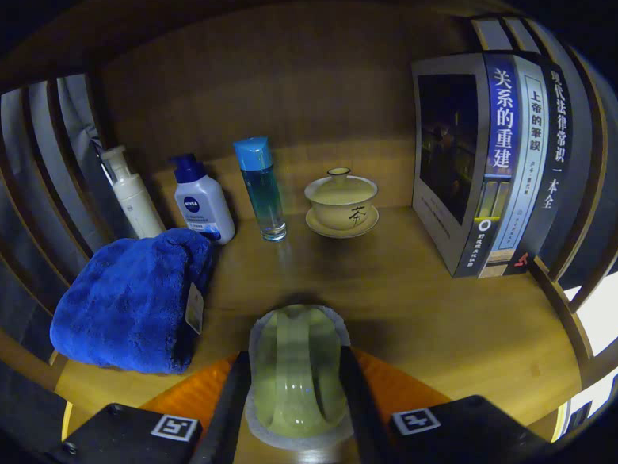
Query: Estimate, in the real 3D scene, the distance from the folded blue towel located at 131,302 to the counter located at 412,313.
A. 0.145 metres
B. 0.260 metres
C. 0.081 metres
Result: B. 0.260 metres
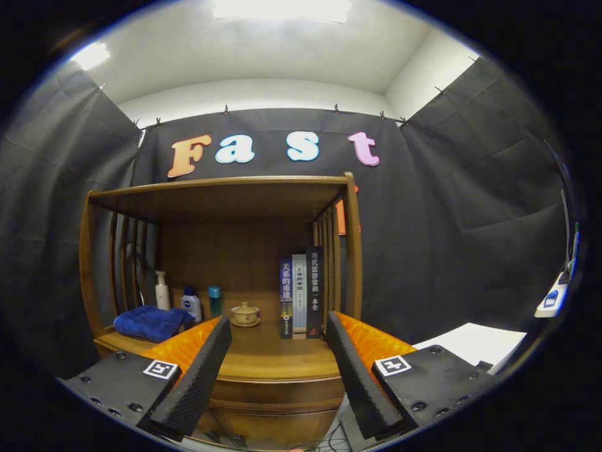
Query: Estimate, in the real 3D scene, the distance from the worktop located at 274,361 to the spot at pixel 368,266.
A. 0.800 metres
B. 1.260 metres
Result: A. 0.800 metres
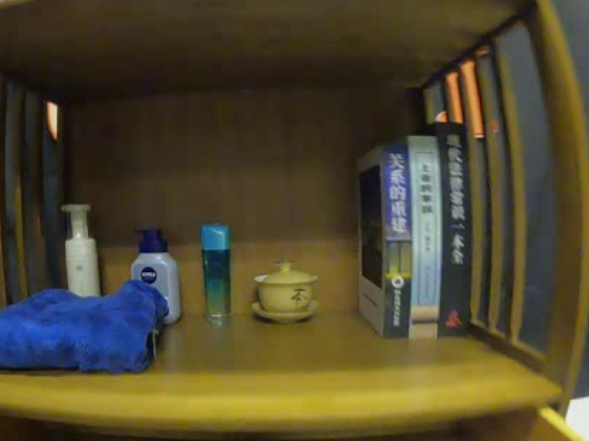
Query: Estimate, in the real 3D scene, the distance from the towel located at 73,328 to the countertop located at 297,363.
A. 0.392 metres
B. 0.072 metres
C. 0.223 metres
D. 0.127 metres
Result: C. 0.223 metres
